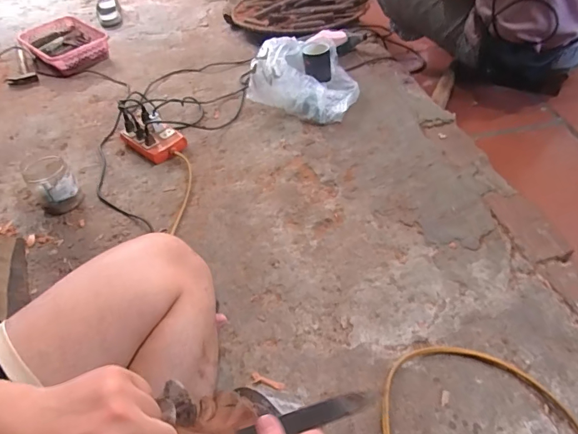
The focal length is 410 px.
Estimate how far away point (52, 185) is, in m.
0.896
